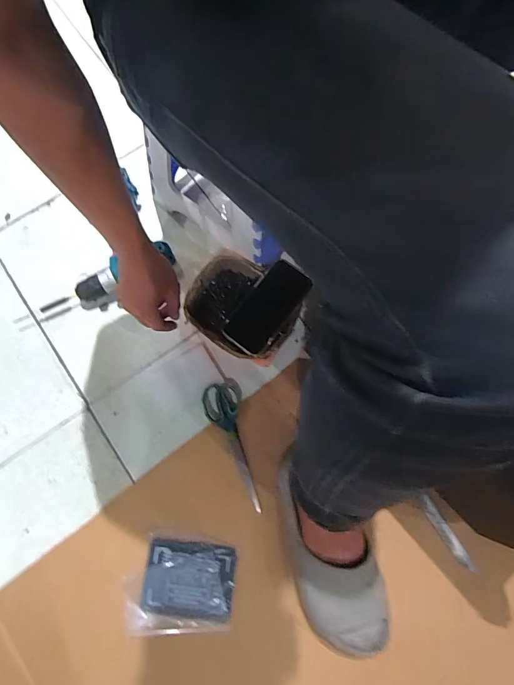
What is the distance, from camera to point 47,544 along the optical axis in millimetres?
598

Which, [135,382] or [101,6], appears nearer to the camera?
[101,6]

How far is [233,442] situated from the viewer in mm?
630

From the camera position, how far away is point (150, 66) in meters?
0.287

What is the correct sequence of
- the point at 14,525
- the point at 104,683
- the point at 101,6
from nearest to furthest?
the point at 101,6 → the point at 104,683 → the point at 14,525

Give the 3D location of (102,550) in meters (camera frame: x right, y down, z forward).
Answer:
(-0.245, 0.330, 0.590)

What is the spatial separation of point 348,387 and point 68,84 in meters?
0.365

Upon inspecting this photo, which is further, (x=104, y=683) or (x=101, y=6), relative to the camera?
(x=104, y=683)

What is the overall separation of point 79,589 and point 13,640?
0.112 meters

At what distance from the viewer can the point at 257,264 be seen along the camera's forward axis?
2.117 feet

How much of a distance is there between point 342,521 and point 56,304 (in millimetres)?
601

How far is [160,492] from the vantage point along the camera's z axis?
617 mm

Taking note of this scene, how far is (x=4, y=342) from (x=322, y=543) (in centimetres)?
64.2

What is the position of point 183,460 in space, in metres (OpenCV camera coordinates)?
(-0.125, 0.202, 0.634)

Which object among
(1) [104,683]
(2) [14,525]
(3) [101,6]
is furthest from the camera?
(2) [14,525]

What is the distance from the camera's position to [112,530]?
0.600m

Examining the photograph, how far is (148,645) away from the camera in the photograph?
562mm

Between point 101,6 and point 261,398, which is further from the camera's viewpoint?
point 261,398

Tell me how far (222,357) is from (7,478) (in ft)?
1.342

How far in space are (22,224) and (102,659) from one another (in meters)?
0.757

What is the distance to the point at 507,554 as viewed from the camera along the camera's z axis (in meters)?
0.604

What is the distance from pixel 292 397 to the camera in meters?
0.648

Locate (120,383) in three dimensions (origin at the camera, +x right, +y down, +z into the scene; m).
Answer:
(-0.242, 0.073, 0.659)
